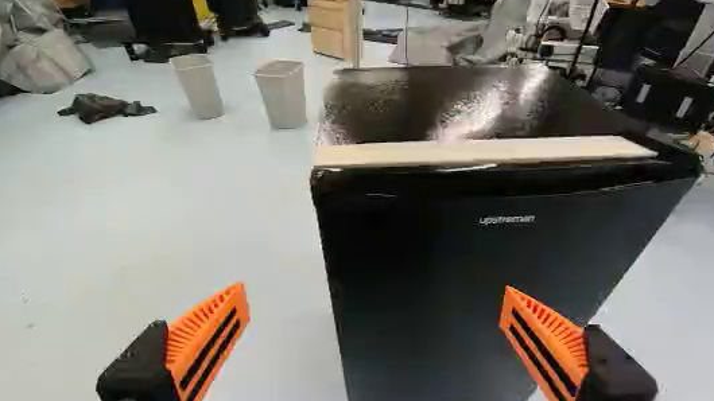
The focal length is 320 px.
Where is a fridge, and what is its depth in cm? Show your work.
Pixel: (472, 276)
Opposite edges: (323, 248), (651, 238)
Size in the image = √((651 - 323)² + (248 - 238)²) = 328 px
Actual size ≈ 46.1 cm
Depth = focal length × actual size / size in the image = 320 × 46.1 / 328 = 45.0 cm
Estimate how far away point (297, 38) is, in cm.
430.4
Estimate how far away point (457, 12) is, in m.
5.46
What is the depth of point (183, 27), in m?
3.56
